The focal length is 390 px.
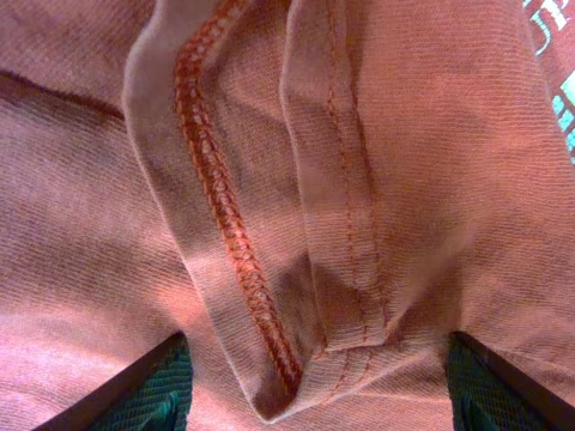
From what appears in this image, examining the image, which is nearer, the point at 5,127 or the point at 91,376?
the point at 5,127

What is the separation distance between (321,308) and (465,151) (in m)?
0.048

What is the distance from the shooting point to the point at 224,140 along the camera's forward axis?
0.082 meters

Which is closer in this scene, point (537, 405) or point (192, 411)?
point (537, 405)

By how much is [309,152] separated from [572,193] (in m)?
0.058

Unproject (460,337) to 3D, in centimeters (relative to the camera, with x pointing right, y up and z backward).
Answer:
(4.0, -2.8, -8.5)

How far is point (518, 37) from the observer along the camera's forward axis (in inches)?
2.77

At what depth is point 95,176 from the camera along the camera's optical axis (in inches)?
3.15

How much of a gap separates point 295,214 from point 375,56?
0.037 metres

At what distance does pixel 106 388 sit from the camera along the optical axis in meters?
0.070

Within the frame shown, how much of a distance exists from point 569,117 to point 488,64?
34 mm

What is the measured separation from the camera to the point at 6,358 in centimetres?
9.7

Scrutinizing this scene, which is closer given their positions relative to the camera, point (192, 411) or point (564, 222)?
point (564, 222)

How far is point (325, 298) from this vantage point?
90 millimetres

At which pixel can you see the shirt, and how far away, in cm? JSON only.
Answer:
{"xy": [58, 240], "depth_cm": 8.5}

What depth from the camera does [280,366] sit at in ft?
0.312

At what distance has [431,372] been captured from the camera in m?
0.101

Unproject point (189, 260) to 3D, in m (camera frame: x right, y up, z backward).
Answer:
(-0.021, -0.010, -0.087)
